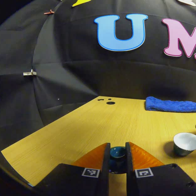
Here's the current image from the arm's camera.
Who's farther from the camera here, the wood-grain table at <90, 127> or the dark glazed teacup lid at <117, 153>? The more distant is the wood-grain table.
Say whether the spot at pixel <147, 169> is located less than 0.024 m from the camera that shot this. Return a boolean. False
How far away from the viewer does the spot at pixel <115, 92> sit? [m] Roughly 0.669 m from the viewpoint.
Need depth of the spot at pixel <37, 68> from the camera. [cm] 58.6 cm or so.
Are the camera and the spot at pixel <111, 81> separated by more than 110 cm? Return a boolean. False
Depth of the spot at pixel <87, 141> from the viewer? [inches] It's 10.0 in away.
